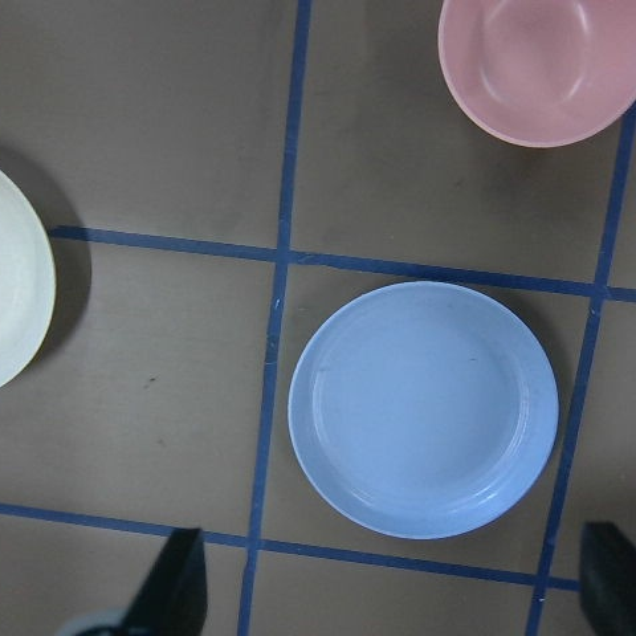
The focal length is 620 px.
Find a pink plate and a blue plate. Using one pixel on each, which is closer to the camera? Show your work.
Pink plate: at (542, 72), depth ≈ 42.5 cm
Blue plate: at (424, 400), depth ≈ 47.9 cm
Compare the depths: 42.5 < 47.9
Closer to the camera: pink plate
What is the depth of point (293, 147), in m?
0.454
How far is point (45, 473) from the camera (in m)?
0.512
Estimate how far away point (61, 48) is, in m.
0.452
